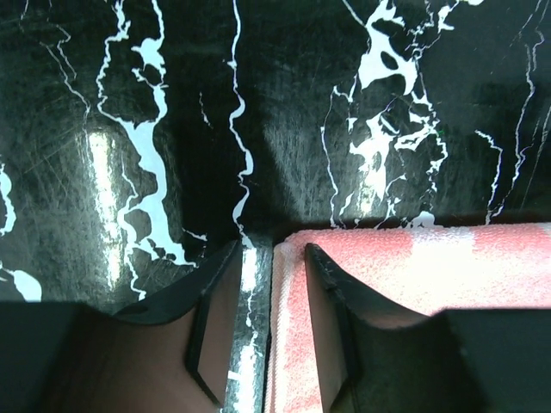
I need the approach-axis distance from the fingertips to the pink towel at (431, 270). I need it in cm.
0.8 cm
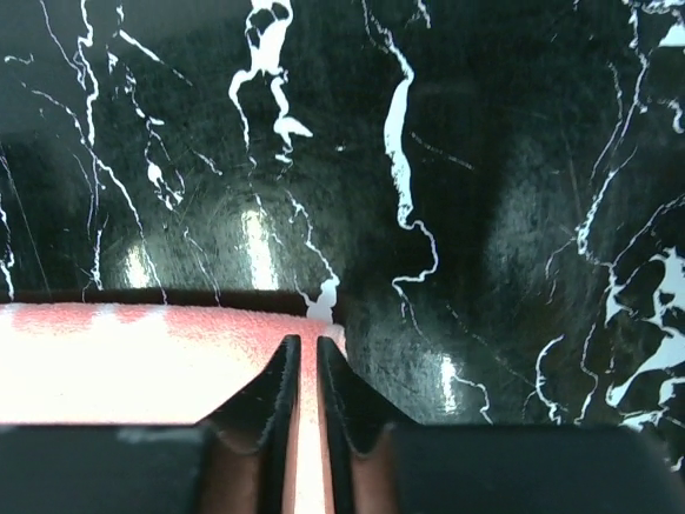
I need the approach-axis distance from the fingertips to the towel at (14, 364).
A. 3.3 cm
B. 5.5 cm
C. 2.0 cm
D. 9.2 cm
A. 3.3 cm
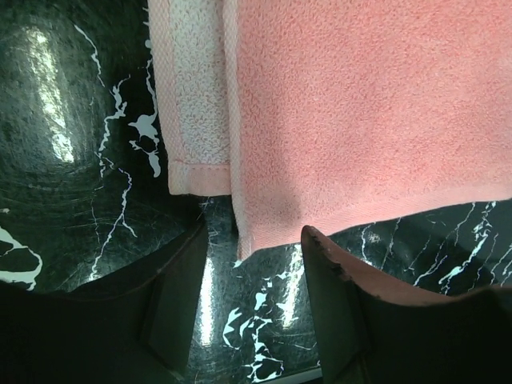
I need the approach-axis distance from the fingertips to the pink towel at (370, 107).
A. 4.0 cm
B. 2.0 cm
A. 4.0 cm
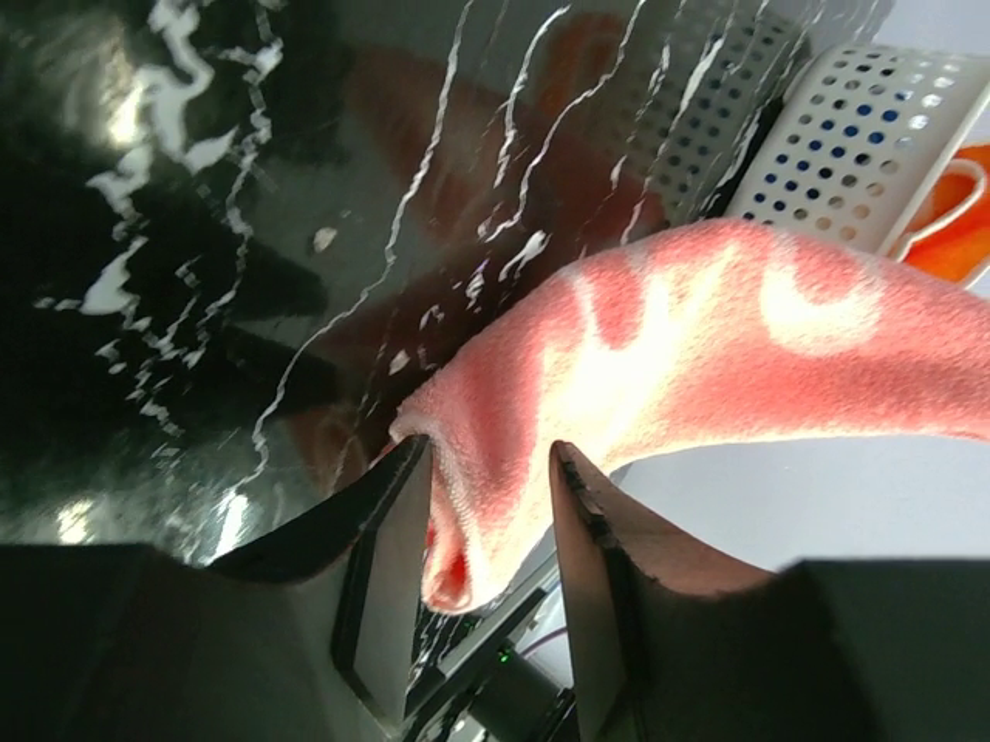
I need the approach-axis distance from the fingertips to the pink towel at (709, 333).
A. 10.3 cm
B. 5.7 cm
B. 5.7 cm
